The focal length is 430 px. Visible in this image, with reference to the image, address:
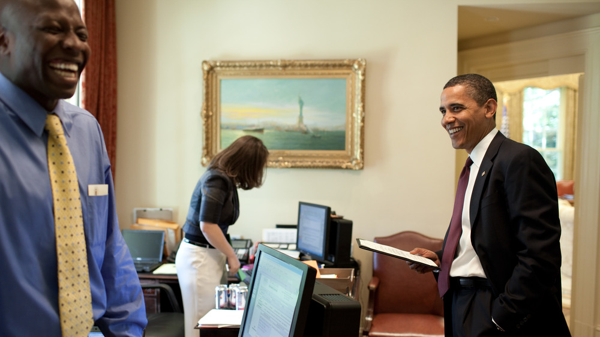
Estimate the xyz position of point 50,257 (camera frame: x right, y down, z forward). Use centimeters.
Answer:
(-62, 22, 107)

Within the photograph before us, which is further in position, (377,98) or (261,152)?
(377,98)

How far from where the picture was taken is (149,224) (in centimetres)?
382

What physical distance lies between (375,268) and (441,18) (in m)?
2.23

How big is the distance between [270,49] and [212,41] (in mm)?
543

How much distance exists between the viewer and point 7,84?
104cm

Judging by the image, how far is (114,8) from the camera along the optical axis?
3.96 m

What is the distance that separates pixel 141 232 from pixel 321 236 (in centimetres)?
160

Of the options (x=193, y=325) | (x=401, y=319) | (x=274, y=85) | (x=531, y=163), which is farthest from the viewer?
(x=274, y=85)

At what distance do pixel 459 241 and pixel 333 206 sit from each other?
6.90 ft

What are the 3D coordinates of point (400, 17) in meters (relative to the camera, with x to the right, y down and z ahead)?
(0.88, -1.32, 3.75)

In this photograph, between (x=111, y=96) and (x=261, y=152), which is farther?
(x=111, y=96)

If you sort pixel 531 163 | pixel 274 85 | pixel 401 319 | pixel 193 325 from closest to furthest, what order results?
pixel 531 163 < pixel 193 325 < pixel 401 319 < pixel 274 85

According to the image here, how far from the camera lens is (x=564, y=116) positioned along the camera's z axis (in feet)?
27.2

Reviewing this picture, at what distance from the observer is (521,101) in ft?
27.2

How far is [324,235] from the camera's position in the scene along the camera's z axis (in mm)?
3068

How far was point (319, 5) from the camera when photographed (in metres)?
3.82

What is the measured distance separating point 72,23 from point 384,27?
3.14 meters

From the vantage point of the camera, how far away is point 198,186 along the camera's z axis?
268cm

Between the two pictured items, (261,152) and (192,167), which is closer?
(261,152)

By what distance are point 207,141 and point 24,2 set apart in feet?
9.55

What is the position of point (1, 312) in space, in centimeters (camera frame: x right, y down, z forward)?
(-69, 34, 99)

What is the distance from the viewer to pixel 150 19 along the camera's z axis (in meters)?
3.98
